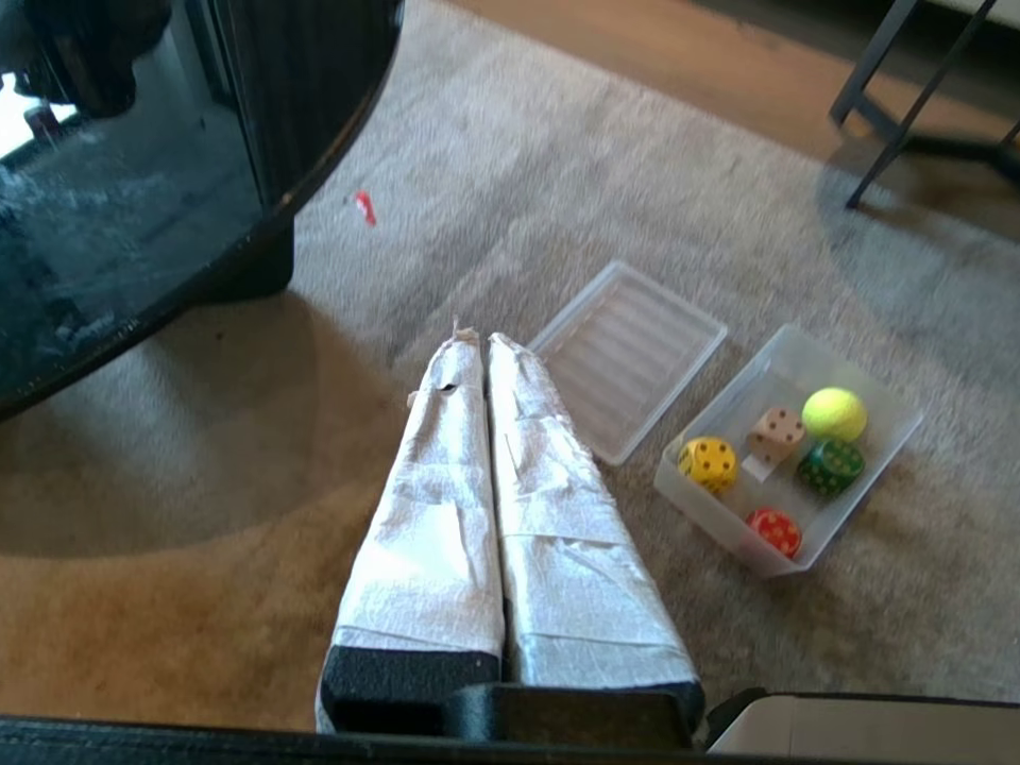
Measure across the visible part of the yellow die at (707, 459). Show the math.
Physical size ≈ 6.5 cm
Edges: (684, 445), (736, 478)
Size in pixels = √((736 − 684)² + (478 − 445)²) = 62 px
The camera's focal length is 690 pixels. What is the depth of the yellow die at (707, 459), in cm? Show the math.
Depth = focal length × physical size ÷ size in pixels = 690 × 6.5 ÷ 62 = 72.3 cm
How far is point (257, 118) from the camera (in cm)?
48.5
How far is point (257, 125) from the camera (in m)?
0.480
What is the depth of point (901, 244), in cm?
101.0
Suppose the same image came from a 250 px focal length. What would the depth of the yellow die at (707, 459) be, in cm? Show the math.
Depth = focal length × physical size ÷ size in pixels = 250 × 6.5 ÷ 62 = 26.2 cm
